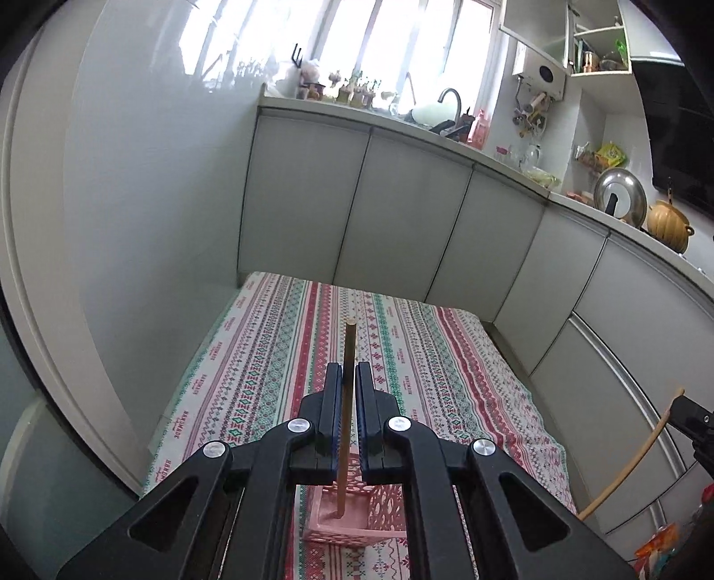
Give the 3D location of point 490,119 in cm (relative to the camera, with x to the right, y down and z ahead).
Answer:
(83.8, -107.9, 120.2)

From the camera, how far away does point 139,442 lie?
25.8 cm

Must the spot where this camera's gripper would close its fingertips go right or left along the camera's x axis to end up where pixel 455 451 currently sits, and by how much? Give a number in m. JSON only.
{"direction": "right", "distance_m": 0.032}

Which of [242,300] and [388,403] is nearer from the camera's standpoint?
[388,403]

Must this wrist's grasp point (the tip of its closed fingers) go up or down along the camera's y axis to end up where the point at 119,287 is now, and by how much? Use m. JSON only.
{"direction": "up", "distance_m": 0.059}

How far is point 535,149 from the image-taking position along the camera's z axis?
45.29 inches

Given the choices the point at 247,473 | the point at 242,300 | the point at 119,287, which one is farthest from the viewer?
the point at 242,300

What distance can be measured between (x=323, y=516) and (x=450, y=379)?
1.093ft

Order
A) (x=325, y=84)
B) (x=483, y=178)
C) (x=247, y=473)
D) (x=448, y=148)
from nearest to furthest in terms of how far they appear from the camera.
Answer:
(x=247, y=473) → (x=448, y=148) → (x=483, y=178) → (x=325, y=84)

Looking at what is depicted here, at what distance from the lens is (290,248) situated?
1.030 meters

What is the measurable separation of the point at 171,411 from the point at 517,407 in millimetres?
812

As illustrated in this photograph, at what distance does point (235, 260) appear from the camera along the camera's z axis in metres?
1.022

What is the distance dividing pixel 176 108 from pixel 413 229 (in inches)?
34.33

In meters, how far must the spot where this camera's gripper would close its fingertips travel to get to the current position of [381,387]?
0.306

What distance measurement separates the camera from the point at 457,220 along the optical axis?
977 millimetres

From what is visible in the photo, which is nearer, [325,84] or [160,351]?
[160,351]

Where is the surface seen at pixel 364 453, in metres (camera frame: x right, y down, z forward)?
(0.005, 0.045, 0.072)

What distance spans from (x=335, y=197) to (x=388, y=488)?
0.909 meters

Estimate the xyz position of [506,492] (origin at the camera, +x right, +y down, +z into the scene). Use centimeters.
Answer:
(4.2, 5.1, 5.1)

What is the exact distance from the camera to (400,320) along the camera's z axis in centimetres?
59.6

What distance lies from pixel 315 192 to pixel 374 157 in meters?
0.243

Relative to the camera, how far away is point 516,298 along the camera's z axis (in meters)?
1.090

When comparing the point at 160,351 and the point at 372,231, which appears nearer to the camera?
the point at 160,351

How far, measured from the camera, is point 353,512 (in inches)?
9.05

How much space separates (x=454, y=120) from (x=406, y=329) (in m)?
1.180

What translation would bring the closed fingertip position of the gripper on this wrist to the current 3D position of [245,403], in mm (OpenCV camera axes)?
(-134, 99, 193)

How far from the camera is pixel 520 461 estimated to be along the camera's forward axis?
1.038ft
